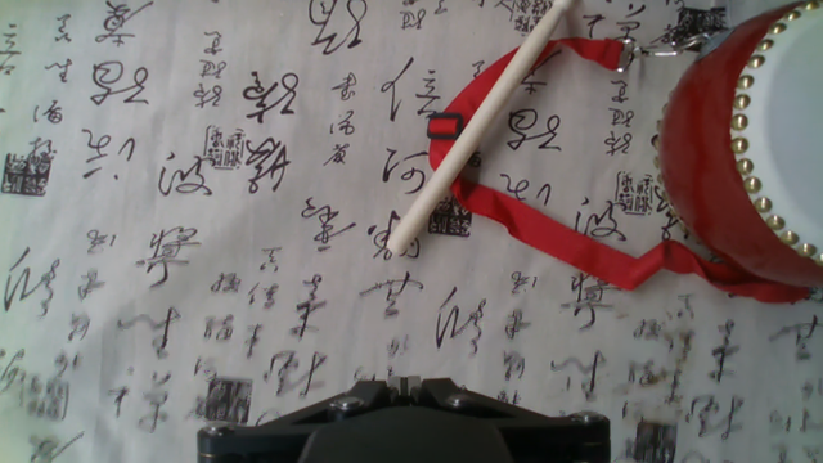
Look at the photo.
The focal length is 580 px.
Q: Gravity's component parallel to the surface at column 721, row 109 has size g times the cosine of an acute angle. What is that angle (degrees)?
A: 12
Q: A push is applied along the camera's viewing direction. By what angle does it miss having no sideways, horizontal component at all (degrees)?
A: 6
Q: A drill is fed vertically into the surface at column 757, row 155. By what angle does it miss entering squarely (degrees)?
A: 31
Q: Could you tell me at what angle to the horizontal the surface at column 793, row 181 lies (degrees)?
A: 7
